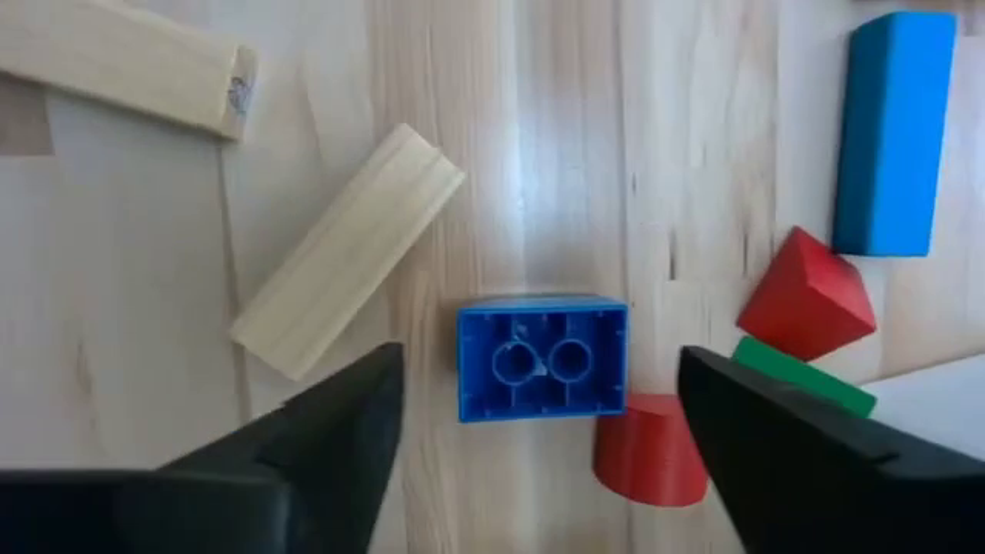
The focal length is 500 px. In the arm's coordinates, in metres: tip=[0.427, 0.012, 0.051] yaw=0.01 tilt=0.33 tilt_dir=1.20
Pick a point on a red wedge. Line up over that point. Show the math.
Red wedge: pixel (804, 297)
Spot straight below the gripper: (524, 340)
Gap right in the picture ≈ 0.090 m
Gap up in the picture ≈ 0.010 m
Picture right, in the arm's axes = (cos(yaw), sin(yaw)) = (cos(0.01), sin(0.01)) = (1.000, 0.010)
Picture up, in the arm's axes = (-sin(yaw), cos(yaw)) = (-0.010, 1.000)
Move = gap right × picture right + gap up × picture up = 0.090 × (1.000, 0.010) + 0.010 × (-0.010, 1.000) = (0.090, 0.011) m
Goal = tip + move = (0.427, 0.012) + (0.090, 0.011) = (0.517, 0.023) m
Distance to move = √(0.090² + 0.011²) = 0.091 m
Lined up before moving (within 0.02 m)? 0.091 ≥ 0.02, so no
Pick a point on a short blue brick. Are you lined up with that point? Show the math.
Short blue brick: pixel (542, 357)
Spot straight below the gripper: (524, 340)
Gap right in the picture ≈ 0.006 m
Gap up in the picture ≈ -0.005 m
Picture right, in the arm's axes = (cos(yaw), sin(yaw)) = (cos(0.01), sin(0.01)) = (1.000, 0.010)
Picture up, in the arm's axes = (-sin(yaw), cos(yaw)) = (-0.010, 1.000)
Move = gap right × picture right + gap up × picture up = 0.006 × (1.000, 0.010) + (-0.005) × (-0.010, 1.000) = (0.006, -0.005) m
Goal = tip + move = (0.427, 0.012) + (0.006, -0.005) = (0.433, 0.007) m
Distance to move = √(0.006² + (-0.005)²) = 0.008 m
Lined up (within 0.02 m)? 0.008 < 0.02, so yes
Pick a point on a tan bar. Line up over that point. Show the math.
Tan bar: pixel (345, 251)
Spot straight below the gripper: (524, 340)
Gap right in the picture ≈ -0.049 m
Gap up in the picture ≈ 0.025 m
Picture right, in the arm's axes = (cos(yaw), sin(yaw)) = (cos(0.01), sin(0.01)) = (1.000, 0.010)
Picture up, in the arm's axes = (-sin(yaw), cos(yaw)) = (-0.010, 1.000)
Move = gap right × picture right + gap up × picture up = -0.049 × (1.000, 0.010) + 0.025 × (-0.010, 1.000) = (-0.049, 0.025) m
Goal = tip + move = (0.427, 0.012) + (-0.049, 0.025) = (0.378, 0.037) m
Distance to move = √((-0.049)² + 0.025²) = 0.055 m
Lined up before moving (within 0.02 m)? 0.055 ≥ 0.02, so no
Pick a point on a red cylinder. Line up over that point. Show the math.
Red cylinder: pixel (650, 448)
Spot straight below the gripper: (524, 340)
Gap right in the picture ≈ 0.041 m
Gap up in the picture ≈ -0.034 m
Picture right, in the arm's axes = (cos(yaw), sin(yaw)) = (cos(0.01), sin(0.01)) = (1.000, 0.010)
Picture up, in the arm's axes = (-sin(yaw), cos(yaw)) = (-0.010, 1.000)
Move = gap right × picture right + gap up × picture up = 0.041 × (1.000, 0.010) + (-0.034) × (-0.010, 1.000) = (0.041, -0.034) m
Goal = tip + move = (0.427, 0.012) + (0.041, -0.034) = (0.468, -0.022) m
Distance to move = √(0.041² + (-0.034)²) = 0.053 m
Lined up before moving (within 0.02 m)? 0.053 ≥ 0.02, so no
